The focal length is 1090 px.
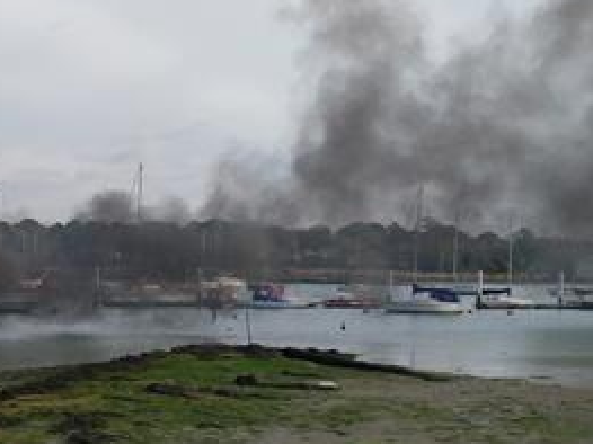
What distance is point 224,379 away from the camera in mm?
35914

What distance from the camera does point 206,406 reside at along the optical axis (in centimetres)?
2848

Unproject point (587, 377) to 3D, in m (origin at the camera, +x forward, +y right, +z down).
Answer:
(49.97, 12.31, 6.84)

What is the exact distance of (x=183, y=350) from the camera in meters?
50.7

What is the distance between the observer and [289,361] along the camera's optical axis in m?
45.9

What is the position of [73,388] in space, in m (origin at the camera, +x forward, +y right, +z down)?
(32.12, -6.67, 5.02)

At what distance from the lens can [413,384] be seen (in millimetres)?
39596

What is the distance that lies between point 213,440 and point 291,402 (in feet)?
26.0

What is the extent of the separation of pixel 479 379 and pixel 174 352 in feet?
44.3

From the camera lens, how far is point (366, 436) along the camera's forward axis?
81.7ft

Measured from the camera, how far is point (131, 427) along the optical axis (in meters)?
24.1

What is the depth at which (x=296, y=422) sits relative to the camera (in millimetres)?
26686

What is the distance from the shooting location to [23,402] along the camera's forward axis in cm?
2796

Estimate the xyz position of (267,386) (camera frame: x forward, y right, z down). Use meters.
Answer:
(34.71, -0.94, 5.22)
